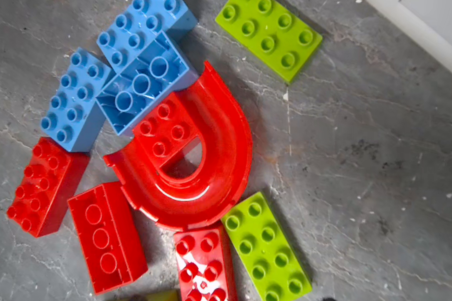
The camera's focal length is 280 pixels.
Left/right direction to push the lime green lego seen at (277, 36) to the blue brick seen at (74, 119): left.
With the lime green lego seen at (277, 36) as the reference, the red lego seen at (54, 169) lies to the left in the picture.
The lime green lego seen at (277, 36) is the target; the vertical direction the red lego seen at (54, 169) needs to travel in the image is up.
